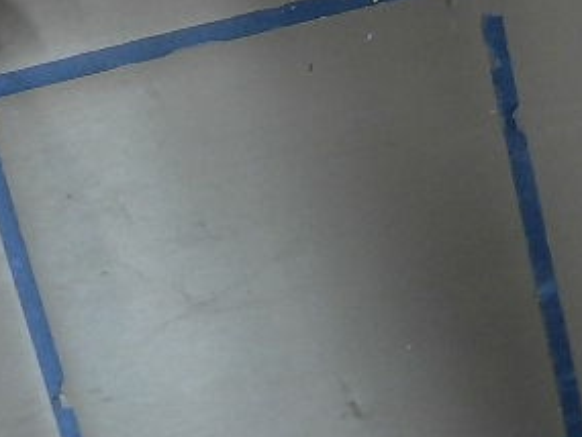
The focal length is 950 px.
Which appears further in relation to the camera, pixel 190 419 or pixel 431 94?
pixel 190 419

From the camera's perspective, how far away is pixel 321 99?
437 mm

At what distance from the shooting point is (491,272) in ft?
1.519

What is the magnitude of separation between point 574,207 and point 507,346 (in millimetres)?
74

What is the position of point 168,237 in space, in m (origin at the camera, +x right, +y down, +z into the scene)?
(-0.058, 0.009, 0.447)

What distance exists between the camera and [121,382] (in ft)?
1.521

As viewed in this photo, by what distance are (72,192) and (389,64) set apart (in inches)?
6.25

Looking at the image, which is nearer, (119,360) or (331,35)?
(331,35)

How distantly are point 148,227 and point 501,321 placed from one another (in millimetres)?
175

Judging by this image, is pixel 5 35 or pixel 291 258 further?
pixel 291 258

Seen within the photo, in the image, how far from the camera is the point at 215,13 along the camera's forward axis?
423 mm

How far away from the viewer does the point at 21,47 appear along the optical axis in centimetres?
42.1

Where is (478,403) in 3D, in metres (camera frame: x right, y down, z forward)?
(0.091, 0.090, 0.479)

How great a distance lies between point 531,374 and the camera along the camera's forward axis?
0.477m

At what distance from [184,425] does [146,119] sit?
0.153 meters

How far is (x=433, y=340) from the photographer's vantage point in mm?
469

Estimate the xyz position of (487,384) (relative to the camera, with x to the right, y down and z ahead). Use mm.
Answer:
(95, 80, 477)

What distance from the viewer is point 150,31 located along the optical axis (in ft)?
1.389

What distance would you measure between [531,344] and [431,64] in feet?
0.476

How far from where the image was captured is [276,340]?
1.521ft

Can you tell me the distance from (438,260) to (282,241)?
74 millimetres
